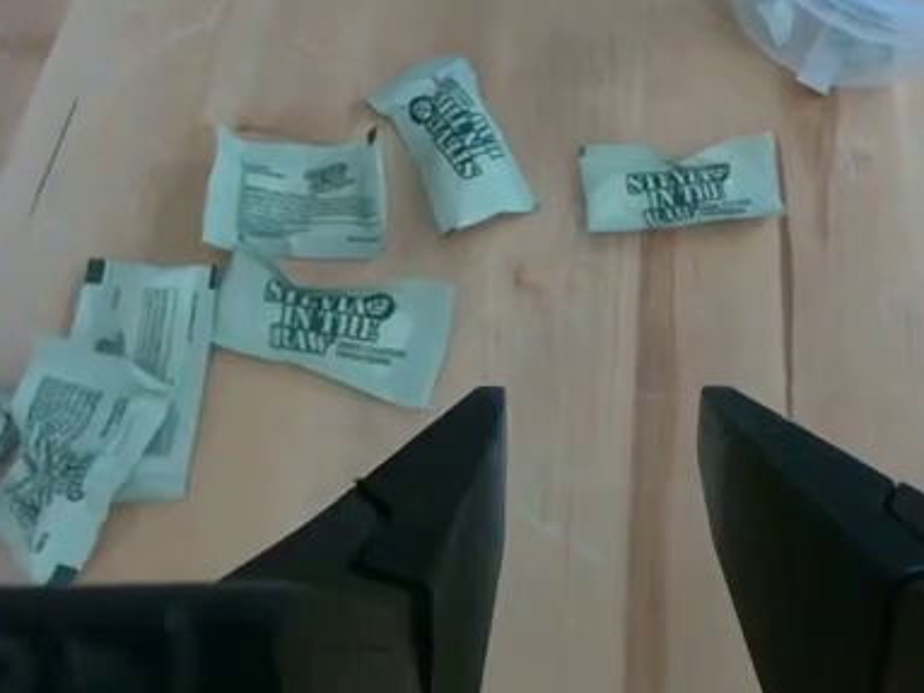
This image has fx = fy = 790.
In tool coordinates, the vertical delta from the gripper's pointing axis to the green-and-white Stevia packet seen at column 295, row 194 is 6 millimetres up.
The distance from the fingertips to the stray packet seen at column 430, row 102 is 148 millimetres.
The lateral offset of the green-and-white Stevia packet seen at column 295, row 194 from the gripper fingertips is 80 millimetres to the left.
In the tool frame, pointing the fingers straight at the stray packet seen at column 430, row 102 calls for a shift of 45 millimetres to the left and 28 millimetres up.
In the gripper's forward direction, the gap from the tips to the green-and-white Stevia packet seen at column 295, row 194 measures 117 millimetres.
